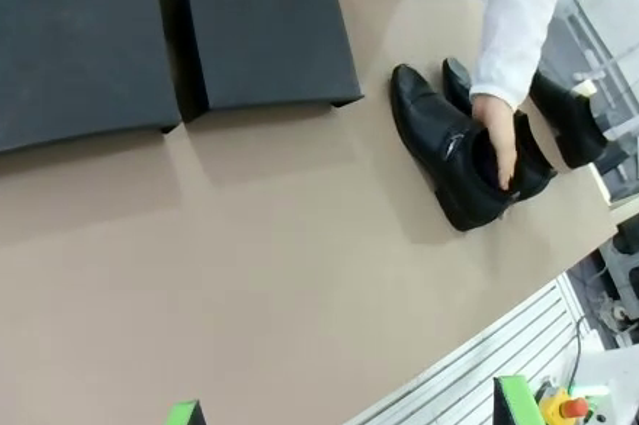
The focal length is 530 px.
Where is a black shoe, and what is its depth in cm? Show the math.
Pixel: (443, 138)
Edge pixels: (417, 160), (478, 124)
Size in pixels = √((478 - 417)² + (160 - 124)²) = 71 px
True size ≈ 10.3 cm
Distance from the camera = focal length · true size / size in pixels = 530 · 10.3 / 71 = 76.9 cm
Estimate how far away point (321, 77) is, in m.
0.603
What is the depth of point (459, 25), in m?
0.961
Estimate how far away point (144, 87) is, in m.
0.464
